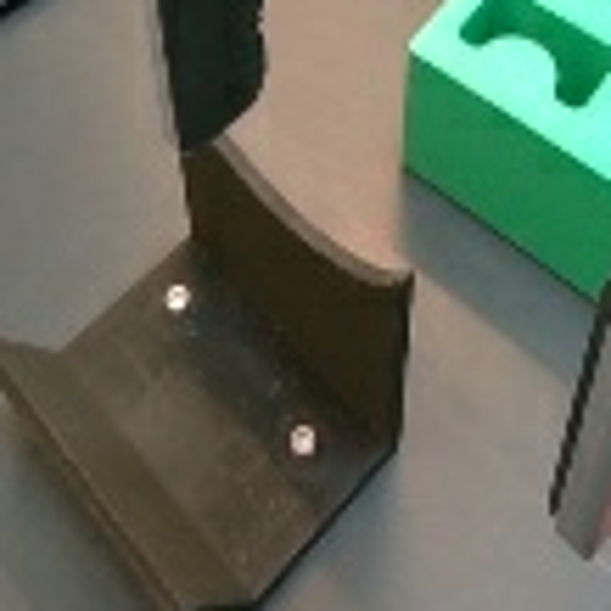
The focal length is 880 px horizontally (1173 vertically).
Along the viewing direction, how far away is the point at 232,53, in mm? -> 165 mm
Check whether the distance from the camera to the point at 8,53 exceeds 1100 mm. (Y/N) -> N
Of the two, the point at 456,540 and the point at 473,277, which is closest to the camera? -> the point at 456,540
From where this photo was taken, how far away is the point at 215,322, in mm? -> 365 mm
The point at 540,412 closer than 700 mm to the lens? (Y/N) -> Y
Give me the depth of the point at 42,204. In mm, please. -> 412 mm
